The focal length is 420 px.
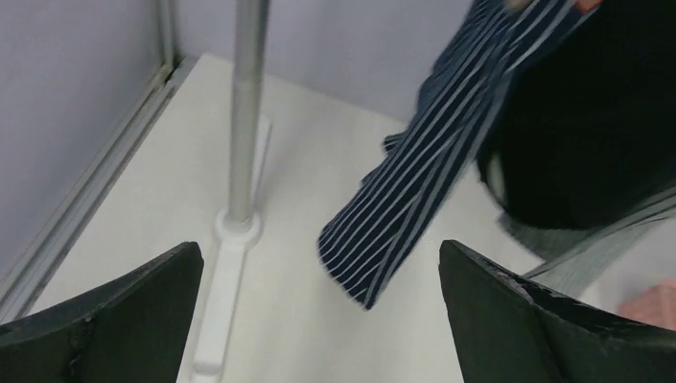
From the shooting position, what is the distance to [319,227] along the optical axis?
21.97 inches

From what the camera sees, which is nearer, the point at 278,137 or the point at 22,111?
the point at 22,111

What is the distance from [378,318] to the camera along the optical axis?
0.510 metres

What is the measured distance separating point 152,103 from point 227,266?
0.305m

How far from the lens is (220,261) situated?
47.6cm

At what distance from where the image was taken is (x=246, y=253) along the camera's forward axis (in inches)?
20.07

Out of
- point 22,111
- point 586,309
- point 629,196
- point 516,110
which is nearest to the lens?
point 586,309

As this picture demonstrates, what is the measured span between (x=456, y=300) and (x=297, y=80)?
60.5cm

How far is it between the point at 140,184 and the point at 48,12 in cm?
21.0

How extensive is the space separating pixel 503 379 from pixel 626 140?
0.236 meters

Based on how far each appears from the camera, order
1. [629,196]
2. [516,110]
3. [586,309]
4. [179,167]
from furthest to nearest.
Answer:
[179,167] → [516,110] → [629,196] → [586,309]

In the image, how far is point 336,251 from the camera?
31.8 centimetres

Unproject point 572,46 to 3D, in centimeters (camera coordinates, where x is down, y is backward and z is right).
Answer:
(-10.1, -29.4, 16.4)

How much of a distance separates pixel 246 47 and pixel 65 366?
25.1cm

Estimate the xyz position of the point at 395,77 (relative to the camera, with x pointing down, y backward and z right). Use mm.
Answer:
(-176, -644, 88)

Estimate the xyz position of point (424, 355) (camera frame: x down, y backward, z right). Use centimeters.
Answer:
(19.8, -50.0, 10.4)

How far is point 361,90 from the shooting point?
0.675m

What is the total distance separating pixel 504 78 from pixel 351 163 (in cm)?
47.1

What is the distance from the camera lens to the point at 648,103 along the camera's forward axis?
253 mm

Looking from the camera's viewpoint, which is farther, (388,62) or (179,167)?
(388,62)

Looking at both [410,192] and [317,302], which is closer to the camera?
[410,192]

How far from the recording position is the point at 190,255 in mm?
136

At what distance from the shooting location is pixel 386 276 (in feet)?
0.845
